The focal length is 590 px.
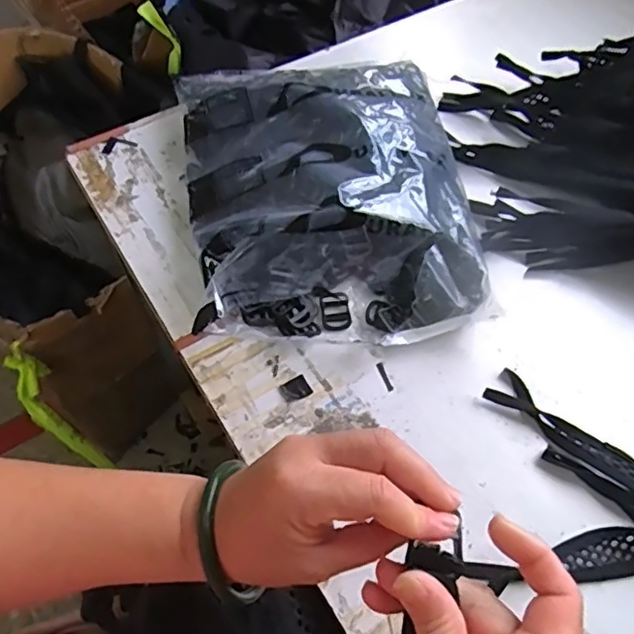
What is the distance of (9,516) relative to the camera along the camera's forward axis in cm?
30.0

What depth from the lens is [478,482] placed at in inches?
18.50

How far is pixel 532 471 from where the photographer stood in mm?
473

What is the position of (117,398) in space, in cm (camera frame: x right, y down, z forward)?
(-34.1, 13.8, 99.9)

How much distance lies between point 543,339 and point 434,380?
11.2 cm

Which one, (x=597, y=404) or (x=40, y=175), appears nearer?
(x=597, y=404)

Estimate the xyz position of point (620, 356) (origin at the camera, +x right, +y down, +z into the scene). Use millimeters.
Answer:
(279, 36, 538)

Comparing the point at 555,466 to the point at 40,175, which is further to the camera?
the point at 40,175

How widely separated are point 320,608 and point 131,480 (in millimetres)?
202

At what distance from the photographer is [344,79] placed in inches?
23.60

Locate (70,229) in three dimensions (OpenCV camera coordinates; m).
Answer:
(-0.426, -0.150, 1.011)

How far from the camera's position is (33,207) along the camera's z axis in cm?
99.7

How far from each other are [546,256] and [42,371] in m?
0.66

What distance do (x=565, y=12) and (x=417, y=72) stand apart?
270 millimetres

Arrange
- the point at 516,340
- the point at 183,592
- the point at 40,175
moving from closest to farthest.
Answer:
the point at 183,592 → the point at 516,340 → the point at 40,175

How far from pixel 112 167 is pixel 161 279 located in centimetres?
14.7

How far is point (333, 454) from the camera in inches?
10.84

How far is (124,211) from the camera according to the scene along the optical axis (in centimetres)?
57.9

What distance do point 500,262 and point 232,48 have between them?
556 mm

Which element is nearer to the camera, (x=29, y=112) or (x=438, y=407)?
(x=438, y=407)

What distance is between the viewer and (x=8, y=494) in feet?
1.00

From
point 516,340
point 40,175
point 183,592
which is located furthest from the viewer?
point 40,175

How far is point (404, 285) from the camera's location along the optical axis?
525 millimetres
